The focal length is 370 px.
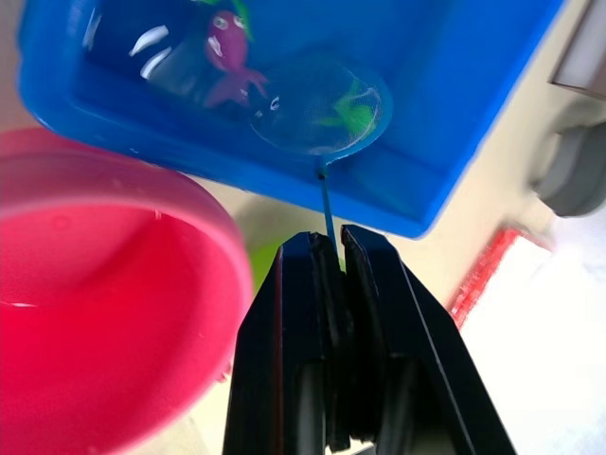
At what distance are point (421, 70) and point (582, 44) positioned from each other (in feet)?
0.72

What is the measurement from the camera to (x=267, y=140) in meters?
0.17

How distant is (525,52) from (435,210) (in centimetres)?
9.1

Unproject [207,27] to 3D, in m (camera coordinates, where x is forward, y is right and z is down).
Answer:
(0.149, -0.039, -0.081)

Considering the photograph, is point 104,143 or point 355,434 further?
point 104,143

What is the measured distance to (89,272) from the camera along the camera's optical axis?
17.6cm

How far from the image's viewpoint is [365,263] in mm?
70

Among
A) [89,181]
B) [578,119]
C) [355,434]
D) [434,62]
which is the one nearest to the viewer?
[355,434]

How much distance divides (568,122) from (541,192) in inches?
3.07

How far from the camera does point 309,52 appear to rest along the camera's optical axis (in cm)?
18.1

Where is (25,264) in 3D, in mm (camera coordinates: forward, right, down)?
(160, -122, 17)

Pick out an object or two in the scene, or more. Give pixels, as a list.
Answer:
- green fish (345, 105)

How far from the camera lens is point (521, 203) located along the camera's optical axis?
0.41 m

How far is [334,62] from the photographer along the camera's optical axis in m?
0.18

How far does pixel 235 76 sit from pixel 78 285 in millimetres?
123

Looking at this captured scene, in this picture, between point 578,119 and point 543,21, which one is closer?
point 543,21

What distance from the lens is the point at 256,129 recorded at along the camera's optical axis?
173 mm

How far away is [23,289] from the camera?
0.16 metres
